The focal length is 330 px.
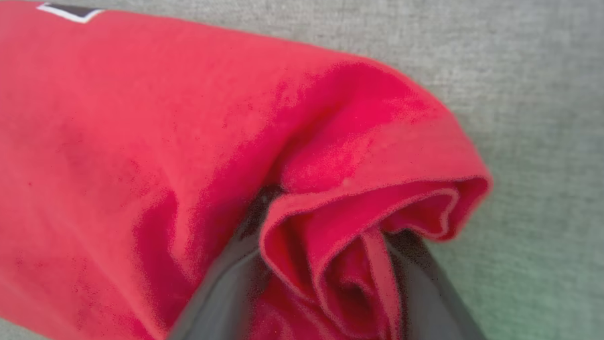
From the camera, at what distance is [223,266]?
0.252 feet

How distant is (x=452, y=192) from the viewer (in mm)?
74

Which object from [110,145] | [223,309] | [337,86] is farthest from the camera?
[110,145]

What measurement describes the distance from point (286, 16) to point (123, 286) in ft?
0.329

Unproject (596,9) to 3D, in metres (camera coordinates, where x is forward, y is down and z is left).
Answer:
(0.076, -0.040, -0.074)

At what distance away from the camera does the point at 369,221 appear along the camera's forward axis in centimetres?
7.4

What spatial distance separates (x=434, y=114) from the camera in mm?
84

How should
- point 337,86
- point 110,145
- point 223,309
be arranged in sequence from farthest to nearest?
point 110,145 → point 337,86 → point 223,309

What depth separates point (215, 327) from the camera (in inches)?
2.57

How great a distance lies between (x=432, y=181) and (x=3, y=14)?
7.48 inches

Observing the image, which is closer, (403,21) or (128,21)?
(403,21)

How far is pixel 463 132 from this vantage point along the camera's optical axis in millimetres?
85

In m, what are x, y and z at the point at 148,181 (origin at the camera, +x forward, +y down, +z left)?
(0.112, 0.004, 0.051)

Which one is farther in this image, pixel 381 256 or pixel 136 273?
pixel 136 273

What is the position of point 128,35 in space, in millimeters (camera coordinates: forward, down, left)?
(116, -47, 60)

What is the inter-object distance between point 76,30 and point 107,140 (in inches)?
1.82

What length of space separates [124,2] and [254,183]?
9.2cm

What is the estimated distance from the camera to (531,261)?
8.0 cm

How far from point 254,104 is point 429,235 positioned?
6.1 cm

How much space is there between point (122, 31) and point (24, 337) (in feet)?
0.514

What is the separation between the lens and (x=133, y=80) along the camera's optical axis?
0.371ft

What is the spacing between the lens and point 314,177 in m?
0.089

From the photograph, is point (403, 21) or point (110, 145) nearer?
point (403, 21)
